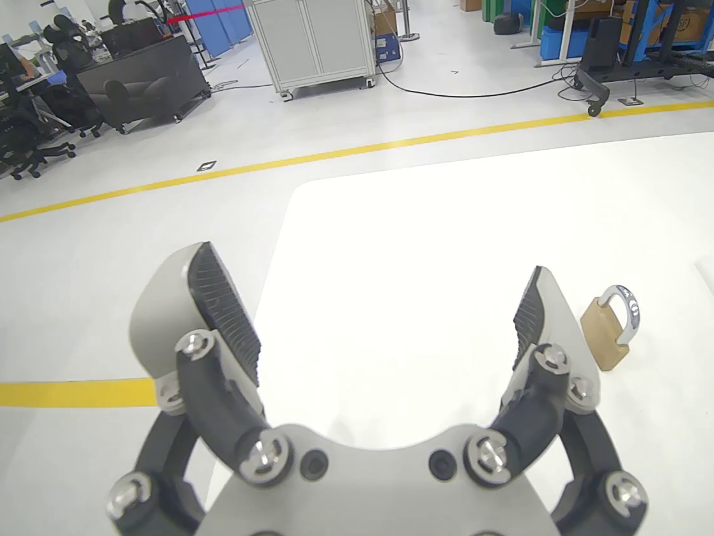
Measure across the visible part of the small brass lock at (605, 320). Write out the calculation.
Real span ~ 3.8 cm
Edge pixels: (590, 305), (628, 343)
Span in the image = sqrt((628 - 590)**2 + (343 - 305)**2) = 54 px
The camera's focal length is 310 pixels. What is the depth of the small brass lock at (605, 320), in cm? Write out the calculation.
Depth = focal length * real span / span in the image = 310 * 3.8 / 54 = 21.8 cm
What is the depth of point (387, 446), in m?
0.214
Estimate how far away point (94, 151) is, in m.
2.888
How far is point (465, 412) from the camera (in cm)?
22.2
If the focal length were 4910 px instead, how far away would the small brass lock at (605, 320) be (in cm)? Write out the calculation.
Depth = focal length * real span / span in the image = 4910 * 3.8 / 54 = 345.5 cm
